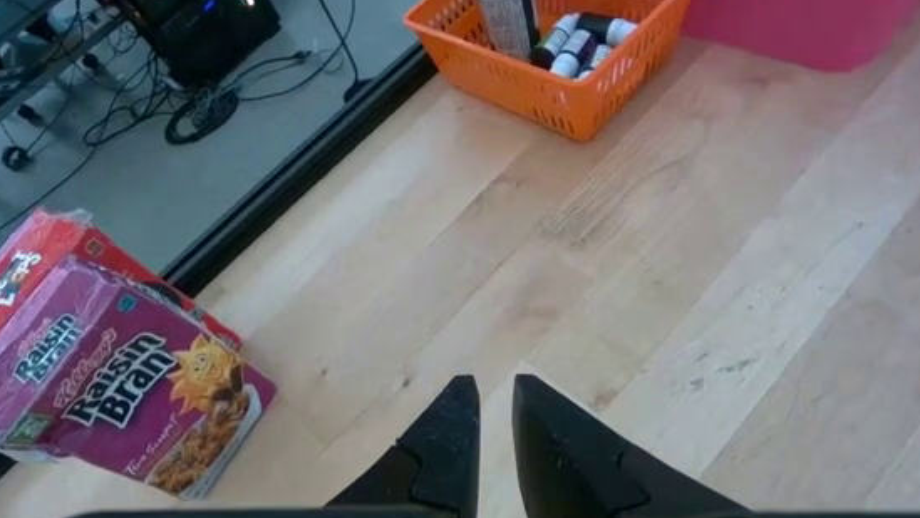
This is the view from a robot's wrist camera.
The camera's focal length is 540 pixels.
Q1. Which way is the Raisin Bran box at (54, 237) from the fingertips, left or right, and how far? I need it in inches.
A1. My estimate is 7.1 in left.

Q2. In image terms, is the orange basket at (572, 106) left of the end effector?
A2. No.

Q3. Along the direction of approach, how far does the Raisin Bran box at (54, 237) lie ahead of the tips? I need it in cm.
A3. Estimated 13.5 cm.

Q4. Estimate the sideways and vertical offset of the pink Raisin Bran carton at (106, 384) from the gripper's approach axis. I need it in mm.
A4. It's 150 mm left and 56 mm down.

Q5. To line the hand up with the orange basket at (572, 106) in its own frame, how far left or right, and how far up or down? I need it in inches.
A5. It's 2.4 in right and 2.1 in up.

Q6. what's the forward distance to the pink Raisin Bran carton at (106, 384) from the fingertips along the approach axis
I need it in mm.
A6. About 103 mm.

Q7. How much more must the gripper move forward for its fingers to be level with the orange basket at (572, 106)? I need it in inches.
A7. About 8.7 in.

